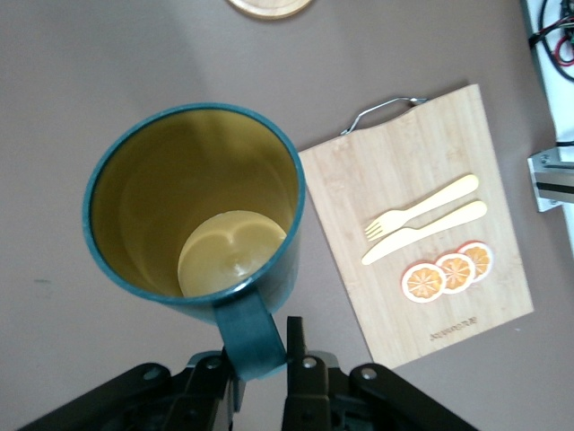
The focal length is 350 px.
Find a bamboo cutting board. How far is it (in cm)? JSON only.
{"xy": [371, 171], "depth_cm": 43.2}
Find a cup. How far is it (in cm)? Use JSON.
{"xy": [198, 162], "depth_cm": 16.8}
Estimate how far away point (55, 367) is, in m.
0.461
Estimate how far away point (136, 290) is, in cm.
11.3
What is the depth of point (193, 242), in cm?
21.7
